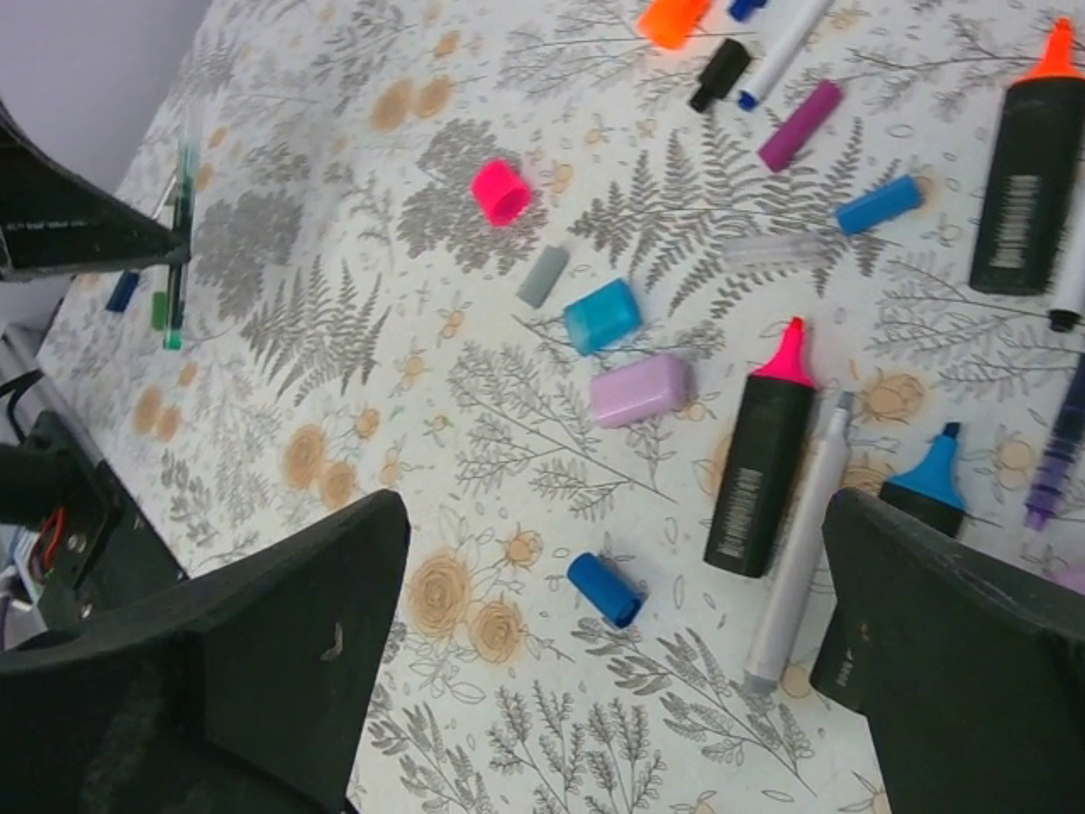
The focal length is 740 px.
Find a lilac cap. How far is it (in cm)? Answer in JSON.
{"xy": [794, 131], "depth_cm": 30.4}
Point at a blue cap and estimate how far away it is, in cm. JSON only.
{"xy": [894, 199], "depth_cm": 27.5}
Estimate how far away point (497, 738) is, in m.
0.32
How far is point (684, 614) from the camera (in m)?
0.29
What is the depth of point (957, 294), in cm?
26.1
